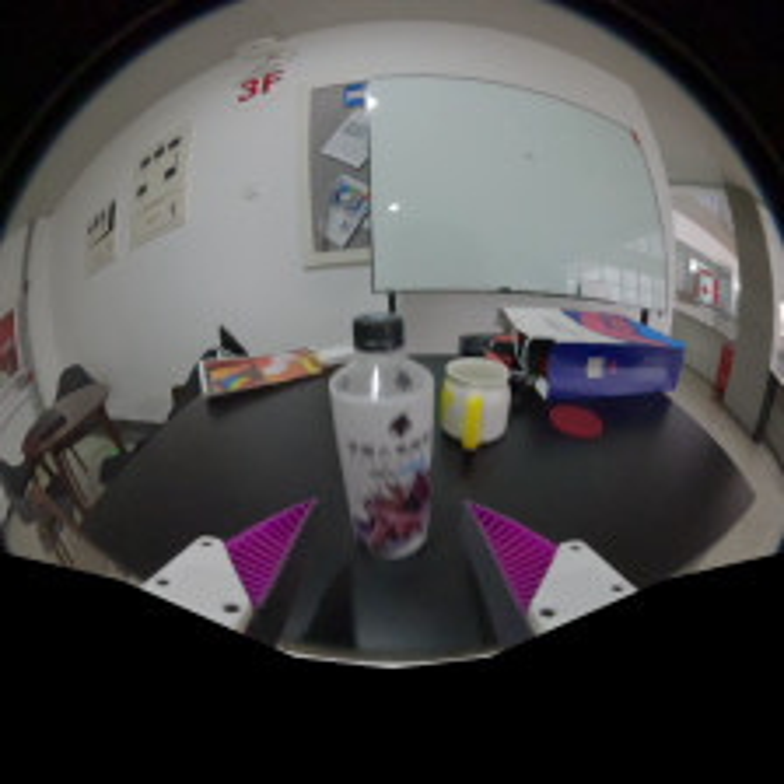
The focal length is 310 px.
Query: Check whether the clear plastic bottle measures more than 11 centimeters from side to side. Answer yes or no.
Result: no
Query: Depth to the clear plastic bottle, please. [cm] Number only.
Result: 16.7
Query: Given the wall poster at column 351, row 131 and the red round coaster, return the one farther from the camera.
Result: wall poster
